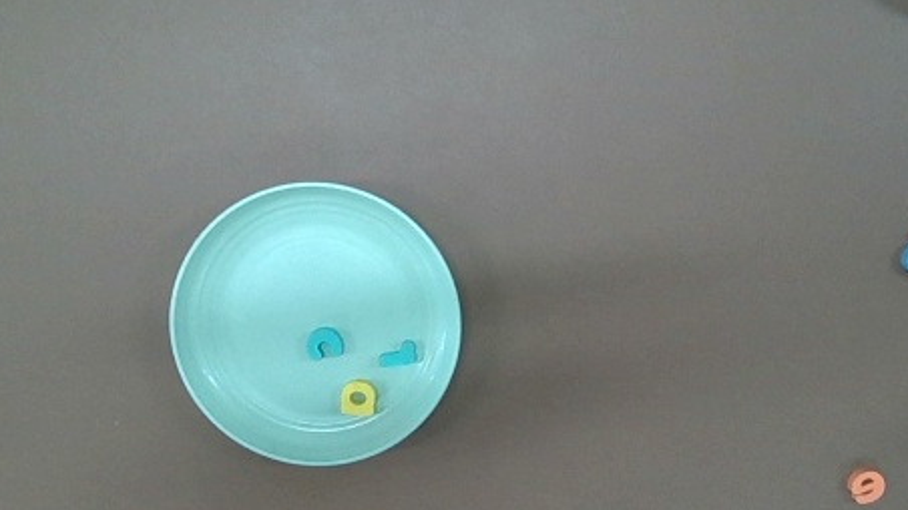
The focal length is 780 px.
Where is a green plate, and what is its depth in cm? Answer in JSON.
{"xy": [304, 258], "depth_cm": 54.3}
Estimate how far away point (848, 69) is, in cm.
53.3
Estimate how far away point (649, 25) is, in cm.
52.4
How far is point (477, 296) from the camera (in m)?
0.555
